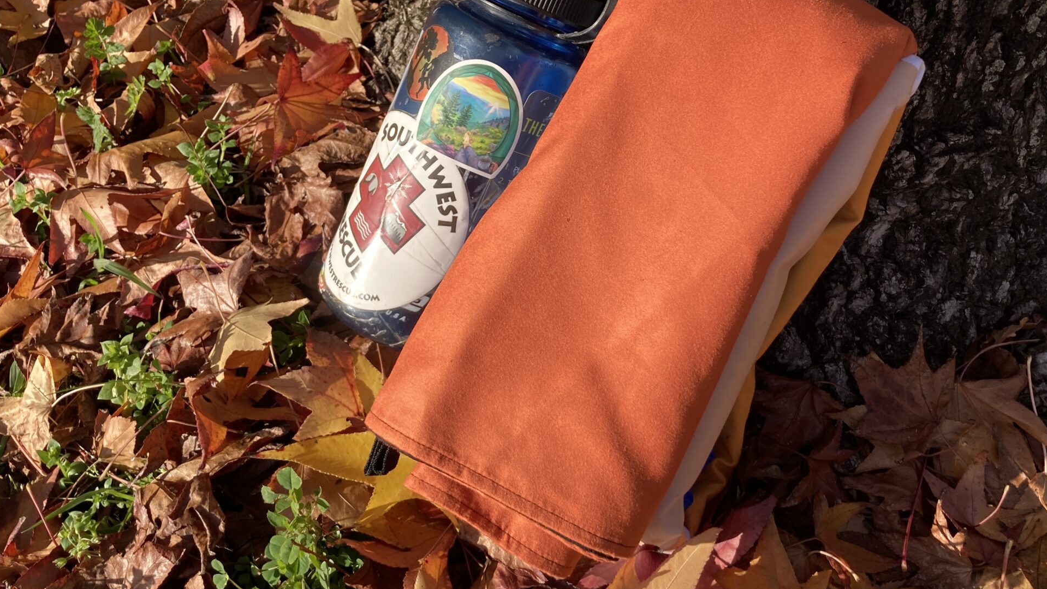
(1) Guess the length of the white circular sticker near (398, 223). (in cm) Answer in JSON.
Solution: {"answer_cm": 10.3}
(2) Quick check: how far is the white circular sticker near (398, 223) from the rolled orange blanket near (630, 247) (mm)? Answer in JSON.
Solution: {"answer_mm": 140}
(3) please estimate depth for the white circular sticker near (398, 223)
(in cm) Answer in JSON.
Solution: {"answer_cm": 59.4}
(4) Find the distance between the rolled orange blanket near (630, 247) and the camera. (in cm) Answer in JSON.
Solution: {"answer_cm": 51.8}
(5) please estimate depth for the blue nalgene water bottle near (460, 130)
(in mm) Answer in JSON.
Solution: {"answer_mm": 582}
